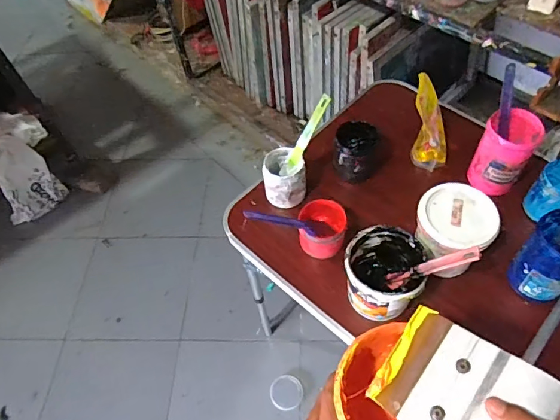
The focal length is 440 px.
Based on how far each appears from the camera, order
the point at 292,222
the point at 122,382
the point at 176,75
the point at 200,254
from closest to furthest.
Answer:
the point at 292,222 < the point at 122,382 < the point at 200,254 < the point at 176,75

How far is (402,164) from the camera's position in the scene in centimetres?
97.2

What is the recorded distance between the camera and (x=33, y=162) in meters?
1.584

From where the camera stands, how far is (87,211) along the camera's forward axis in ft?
6.126

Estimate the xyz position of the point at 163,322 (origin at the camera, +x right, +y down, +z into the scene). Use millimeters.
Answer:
(-397, 383, 1513)

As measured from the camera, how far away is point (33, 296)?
70.60 inches

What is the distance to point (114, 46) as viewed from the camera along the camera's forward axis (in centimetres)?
236.2

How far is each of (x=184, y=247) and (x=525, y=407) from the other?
139.9 cm

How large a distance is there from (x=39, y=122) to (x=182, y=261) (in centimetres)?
72.0

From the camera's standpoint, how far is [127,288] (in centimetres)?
161.9

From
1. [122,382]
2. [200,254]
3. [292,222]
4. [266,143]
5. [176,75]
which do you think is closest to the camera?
[292,222]

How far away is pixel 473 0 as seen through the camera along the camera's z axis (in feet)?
3.579

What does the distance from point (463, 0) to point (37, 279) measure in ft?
5.947

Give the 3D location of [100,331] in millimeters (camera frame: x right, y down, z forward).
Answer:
(-614, 416, 1526)

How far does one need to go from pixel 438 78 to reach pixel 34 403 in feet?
6.370

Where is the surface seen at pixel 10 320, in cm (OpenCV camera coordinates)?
(-103.4, 42.4, 171.7)

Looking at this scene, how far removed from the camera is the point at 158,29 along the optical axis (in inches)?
86.60

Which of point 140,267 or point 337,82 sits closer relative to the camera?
point 337,82

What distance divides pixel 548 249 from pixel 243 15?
4.130 feet

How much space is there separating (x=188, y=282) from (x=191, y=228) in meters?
0.205

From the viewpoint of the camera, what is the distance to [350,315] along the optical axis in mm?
775

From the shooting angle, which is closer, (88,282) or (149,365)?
(149,365)

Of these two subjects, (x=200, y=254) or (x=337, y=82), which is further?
(x=200, y=254)
